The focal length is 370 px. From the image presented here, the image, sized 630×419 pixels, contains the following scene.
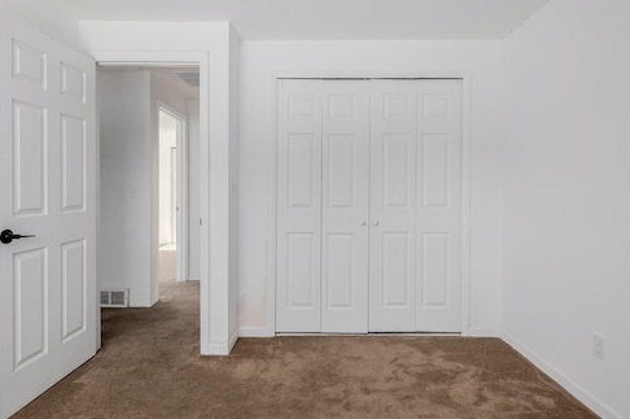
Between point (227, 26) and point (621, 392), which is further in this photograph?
point (227, 26)

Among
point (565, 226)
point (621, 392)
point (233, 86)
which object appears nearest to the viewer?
point (621, 392)

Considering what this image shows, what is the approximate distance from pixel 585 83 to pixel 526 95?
1.92ft

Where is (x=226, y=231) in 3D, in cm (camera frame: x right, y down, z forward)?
(-66, 16, 275)

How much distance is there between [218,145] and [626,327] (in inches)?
104

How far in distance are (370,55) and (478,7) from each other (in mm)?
868

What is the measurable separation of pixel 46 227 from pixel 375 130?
239cm

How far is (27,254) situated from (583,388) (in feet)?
10.6

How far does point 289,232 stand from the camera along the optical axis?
3.11 meters

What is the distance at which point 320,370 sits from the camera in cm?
254

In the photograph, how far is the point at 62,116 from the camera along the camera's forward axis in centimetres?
228

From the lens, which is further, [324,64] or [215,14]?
[324,64]

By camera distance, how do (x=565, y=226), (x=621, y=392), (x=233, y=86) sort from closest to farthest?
1. (x=621, y=392)
2. (x=565, y=226)
3. (x=233, y=86)

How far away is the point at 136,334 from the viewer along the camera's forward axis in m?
3.15

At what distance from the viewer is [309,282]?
123 inches

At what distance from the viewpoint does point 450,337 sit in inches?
122

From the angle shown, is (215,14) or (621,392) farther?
(215,14)

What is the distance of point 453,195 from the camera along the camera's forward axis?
10.2 ft

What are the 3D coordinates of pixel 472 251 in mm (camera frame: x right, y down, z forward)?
(1321, 342, 3109)

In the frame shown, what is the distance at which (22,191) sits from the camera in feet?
6.59

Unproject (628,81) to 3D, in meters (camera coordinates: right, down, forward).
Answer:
(1.58, -0.65, 1.83)

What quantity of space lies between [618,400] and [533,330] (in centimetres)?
75

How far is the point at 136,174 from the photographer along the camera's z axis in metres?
3.84
